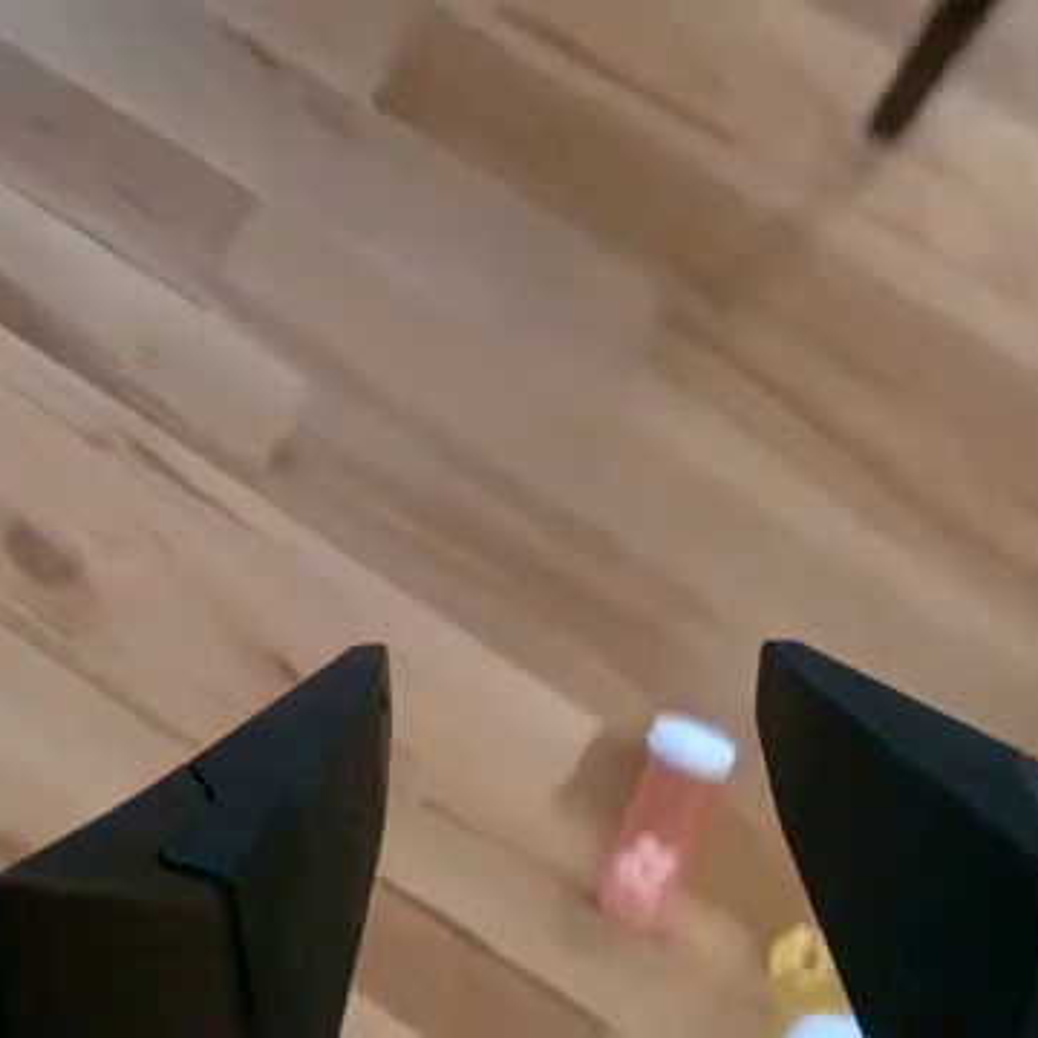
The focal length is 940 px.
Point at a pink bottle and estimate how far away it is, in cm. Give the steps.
Position in the image: (655, 823)
Edges: (612, 913), (704, 721)
Size in pixels = sqrt((704 - 612)^2 + (913 - 721)^2) = 213 px
True size: about 7.4 cm
Distance from the camera = focal length * true size / size in pixels = 940 * 7.4 / 213 = 32.7 cm
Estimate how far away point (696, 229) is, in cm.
29.9
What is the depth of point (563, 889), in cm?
31.9
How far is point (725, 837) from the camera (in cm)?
30.9
